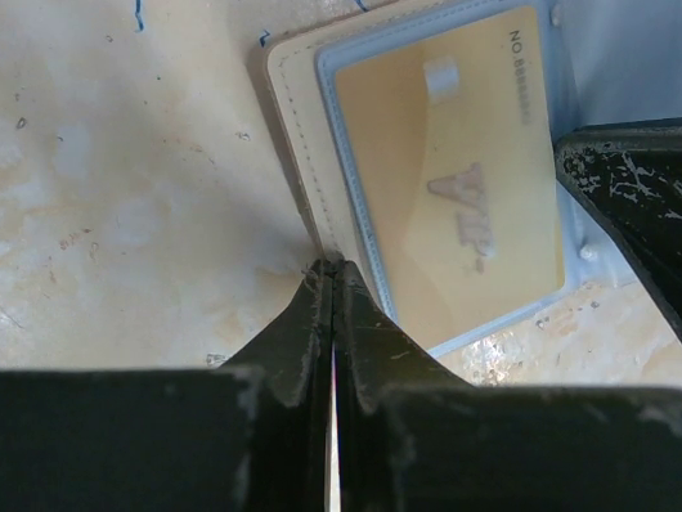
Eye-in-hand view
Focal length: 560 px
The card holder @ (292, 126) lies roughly 4.1 cm from the fingertips.
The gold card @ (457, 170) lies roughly 4.3 cm from the fingertips.
